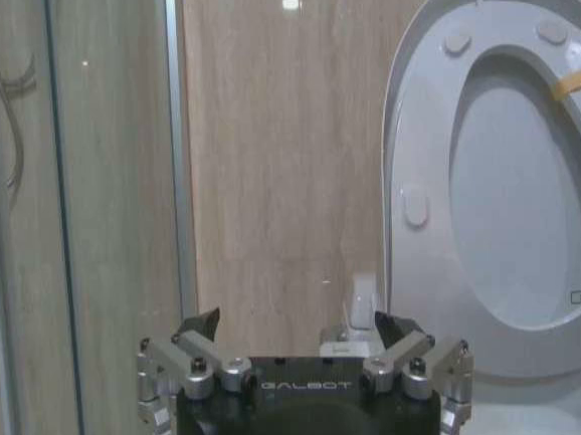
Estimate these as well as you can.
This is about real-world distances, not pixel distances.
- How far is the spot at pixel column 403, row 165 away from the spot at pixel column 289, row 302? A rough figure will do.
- The spot at pixel column 403, row 165 and the spot at pixel column 289, row 302 sit about 41 cm from each other.
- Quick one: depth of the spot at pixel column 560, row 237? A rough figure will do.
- The range from the camera to the spot at pixel column 560, row 237 is 49 cm.
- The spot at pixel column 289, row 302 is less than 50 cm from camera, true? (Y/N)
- N
